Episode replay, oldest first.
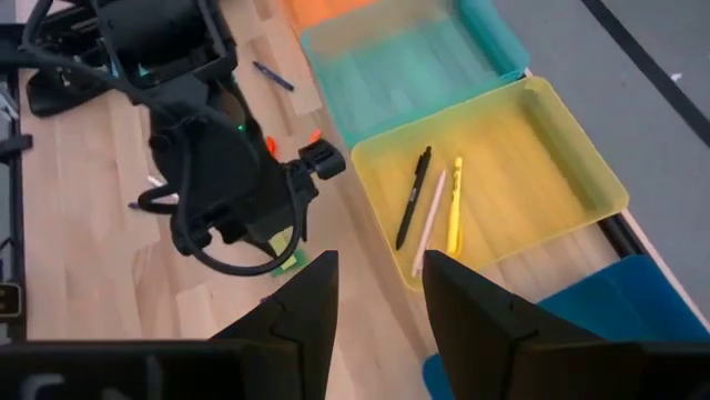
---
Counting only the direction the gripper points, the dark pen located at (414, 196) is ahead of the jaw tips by 335 millimeters.
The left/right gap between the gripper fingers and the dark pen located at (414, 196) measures 67 millimeters to the right.
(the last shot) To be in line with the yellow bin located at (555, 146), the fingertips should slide 245 millimeters to the right.
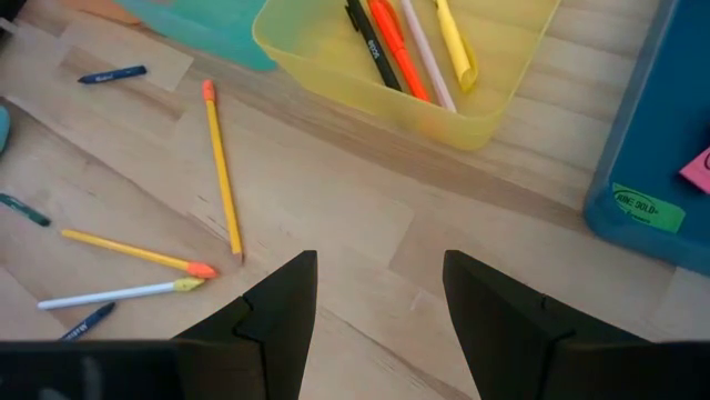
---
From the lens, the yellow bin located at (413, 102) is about 211 millimeters away.
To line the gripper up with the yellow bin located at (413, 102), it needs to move 25 millimeters to the right.
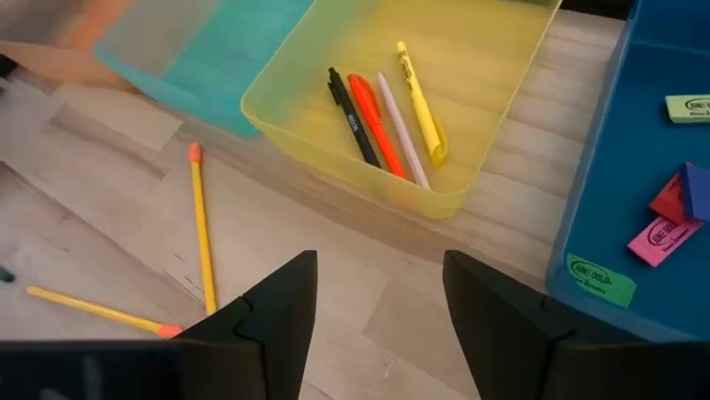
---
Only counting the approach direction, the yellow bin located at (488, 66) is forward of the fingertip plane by 253 millimeters.
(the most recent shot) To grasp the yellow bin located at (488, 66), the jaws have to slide right.
